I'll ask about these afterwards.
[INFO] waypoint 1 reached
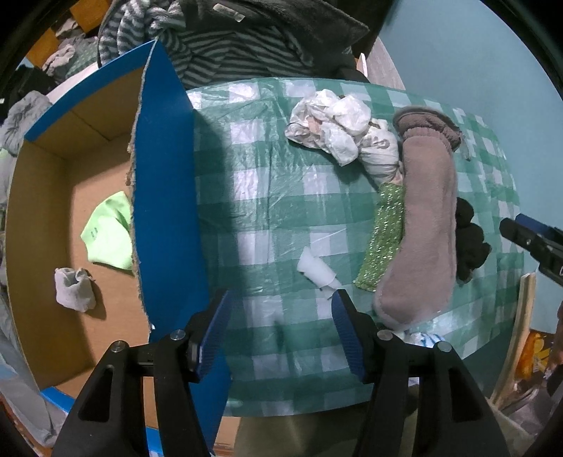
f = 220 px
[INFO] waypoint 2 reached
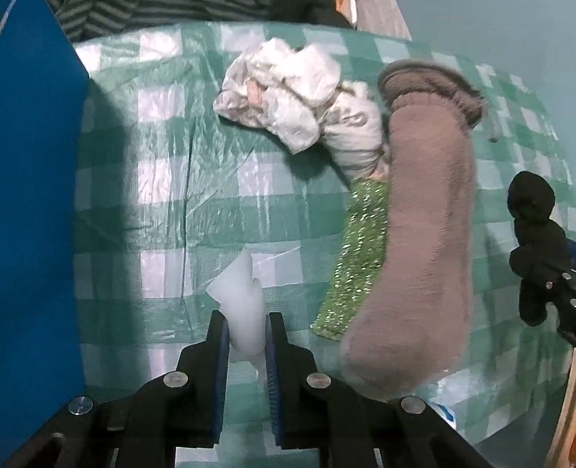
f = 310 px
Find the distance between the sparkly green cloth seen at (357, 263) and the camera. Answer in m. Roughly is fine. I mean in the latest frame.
Approximately 0.19 meters.
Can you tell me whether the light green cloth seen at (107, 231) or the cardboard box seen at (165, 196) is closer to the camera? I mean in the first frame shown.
The cardboard box.
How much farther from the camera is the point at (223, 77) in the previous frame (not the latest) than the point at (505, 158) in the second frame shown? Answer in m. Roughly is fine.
0.09 meters.
